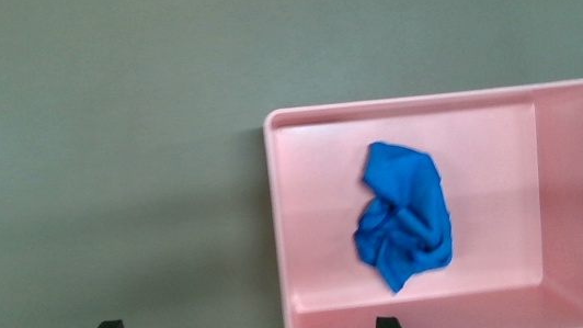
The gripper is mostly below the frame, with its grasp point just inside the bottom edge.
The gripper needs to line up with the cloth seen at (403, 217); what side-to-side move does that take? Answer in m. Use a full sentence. I need to move sideways to line up with the cloth seen at (403, 217), and the move is 0.143 meters right.
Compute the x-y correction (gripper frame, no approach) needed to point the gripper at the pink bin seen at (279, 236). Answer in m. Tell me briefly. It's 0.014 meters right and 0.028 meters down.
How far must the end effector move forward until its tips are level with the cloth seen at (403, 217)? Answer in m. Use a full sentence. The gripper's remaining advance to be level with the cloth seen at (403, 217) is 0.273 meters.
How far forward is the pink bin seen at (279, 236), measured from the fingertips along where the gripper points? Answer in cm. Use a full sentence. Along the tool axis, the pink bin seen at (279, 236) sits beyond the tool tip by 23.2 centimeters.
